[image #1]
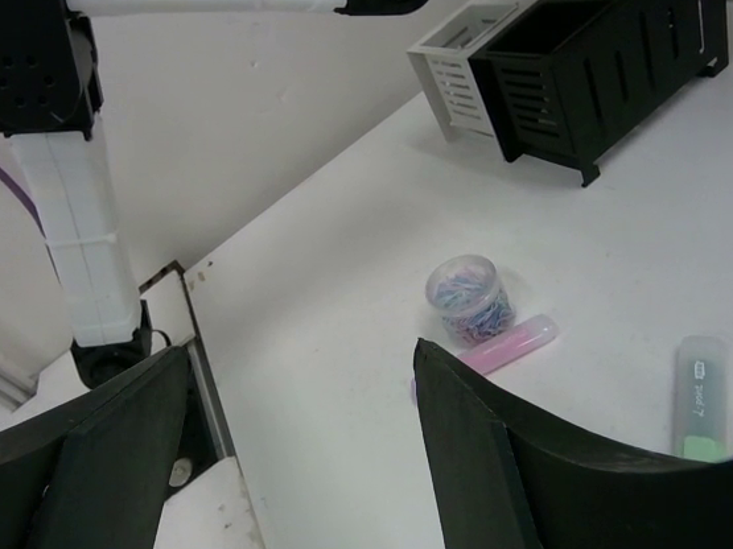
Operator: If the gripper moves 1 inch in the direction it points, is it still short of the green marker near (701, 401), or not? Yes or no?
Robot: yes
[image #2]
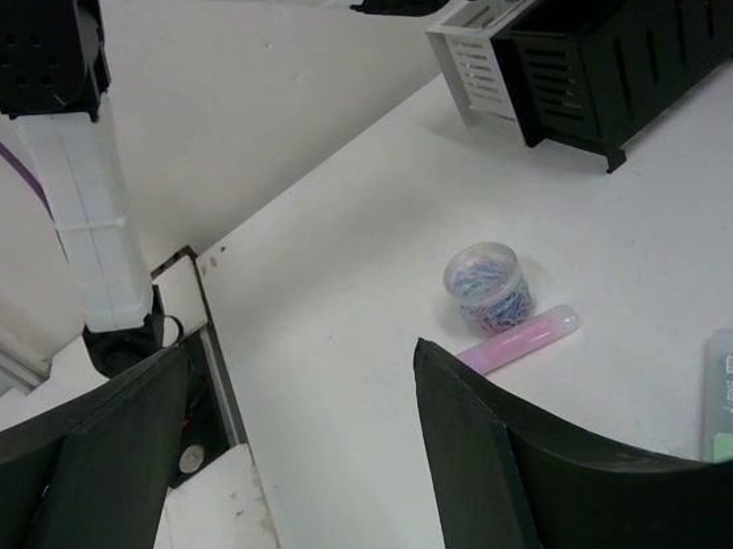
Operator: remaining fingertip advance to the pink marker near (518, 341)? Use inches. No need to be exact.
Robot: The pink marker near (518, 341) is 5 inches ahead.
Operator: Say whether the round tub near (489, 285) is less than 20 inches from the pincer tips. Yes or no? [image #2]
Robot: yes
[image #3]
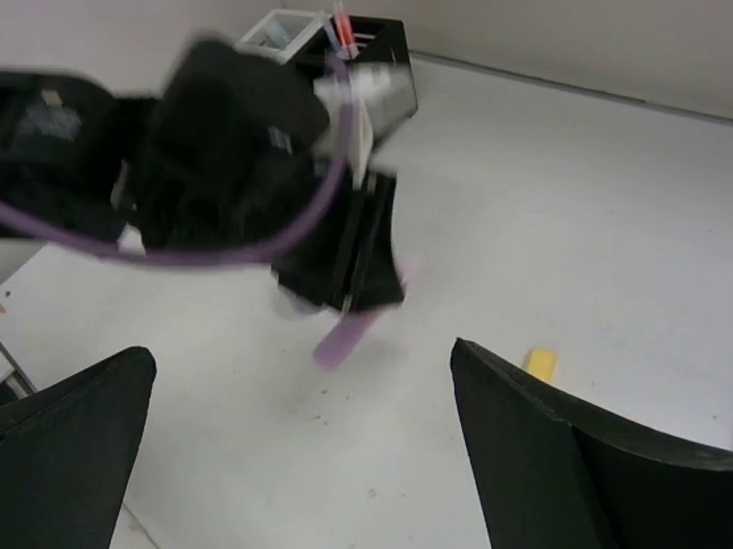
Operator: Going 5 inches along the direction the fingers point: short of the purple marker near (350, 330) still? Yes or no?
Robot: yes
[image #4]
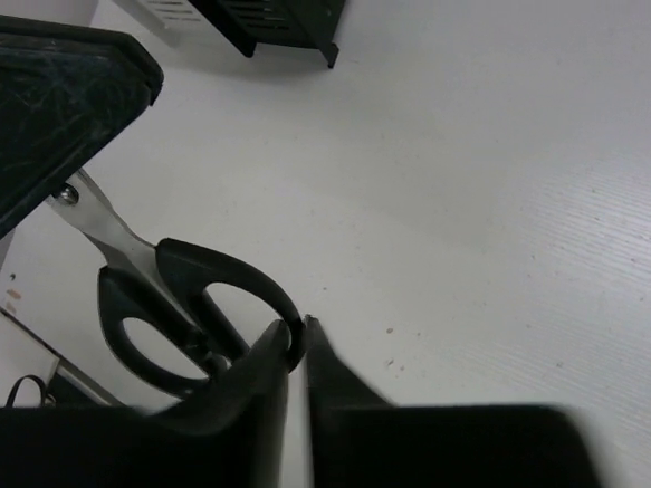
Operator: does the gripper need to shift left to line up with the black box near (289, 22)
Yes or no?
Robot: yes
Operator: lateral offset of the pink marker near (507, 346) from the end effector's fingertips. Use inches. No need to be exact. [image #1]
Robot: 6 inches to the right, more or less.
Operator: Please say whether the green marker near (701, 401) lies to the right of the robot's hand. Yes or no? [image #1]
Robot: yes
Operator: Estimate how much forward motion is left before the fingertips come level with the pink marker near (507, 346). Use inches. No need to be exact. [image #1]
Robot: The pink marker near (507, 346): 6 inches.
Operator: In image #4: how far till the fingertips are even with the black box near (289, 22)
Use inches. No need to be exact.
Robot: That'd be 13 inches.
